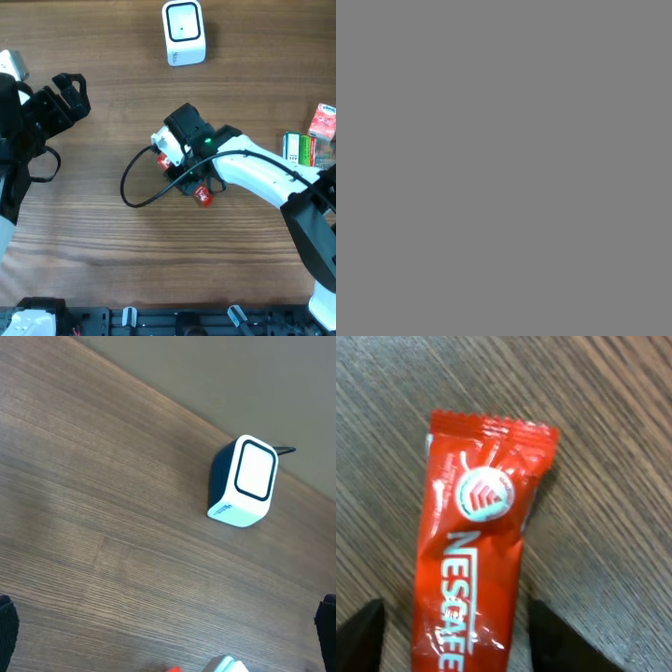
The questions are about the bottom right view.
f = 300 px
**Compute the depth of the point at column 475, row 490 in camera coordinates. Roughly is fine.**
About 7cm.

**Would the red coffee sachet at column 478, row 551 be more than 5cm from the camera in this shot? (yes/no)**
Yes.

**please estimate depth for the point at column 456, row 538
Roughly is fine.**
About 7cm.

**I need the actual distance from the point at column 412, row 518 to the red coffee sachet at column 478, row 551, not the on-screen one. Roughly is fine.**
About 3cm.

**Give me the direct distance from the point at column 456, row 538 to the point at column 362, row 418. Roughly is fine.**
About 5cm.

**Is the point at column 412, row 518 less than 4.6cm away from where the picture was taken? (yes/no)**
No.

